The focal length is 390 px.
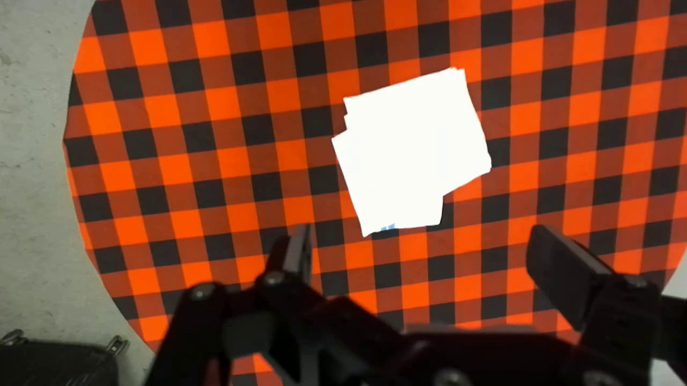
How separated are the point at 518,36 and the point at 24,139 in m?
1.54

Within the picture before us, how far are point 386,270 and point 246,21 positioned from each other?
1.306 feet

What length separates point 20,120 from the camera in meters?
1.31

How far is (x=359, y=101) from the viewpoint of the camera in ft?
1.74

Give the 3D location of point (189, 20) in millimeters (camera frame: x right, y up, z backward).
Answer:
(-197, 222, -501)

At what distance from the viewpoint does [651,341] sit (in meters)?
0.09

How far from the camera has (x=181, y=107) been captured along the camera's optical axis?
0.53 metres

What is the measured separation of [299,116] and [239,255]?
227 millimetres

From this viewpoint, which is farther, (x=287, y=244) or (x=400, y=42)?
(x=400, y=42)

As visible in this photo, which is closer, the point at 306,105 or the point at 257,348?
the point at 257,348

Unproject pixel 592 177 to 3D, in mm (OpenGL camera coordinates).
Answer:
(356, 24, -564)

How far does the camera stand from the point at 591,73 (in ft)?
1.72

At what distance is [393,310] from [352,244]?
0.13 meters

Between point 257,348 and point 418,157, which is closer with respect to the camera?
point 257,348

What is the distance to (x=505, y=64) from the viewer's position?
20.49 inches

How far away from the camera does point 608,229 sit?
58.6 centimetres

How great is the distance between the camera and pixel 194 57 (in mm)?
513
